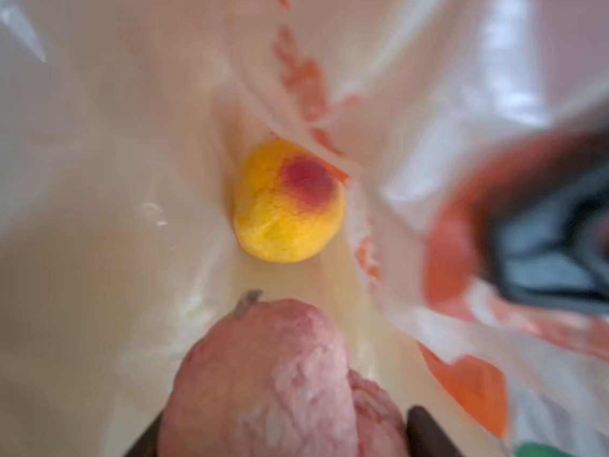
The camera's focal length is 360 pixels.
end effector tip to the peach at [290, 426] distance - 0.028 m.
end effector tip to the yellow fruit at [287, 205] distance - 0.119 m.
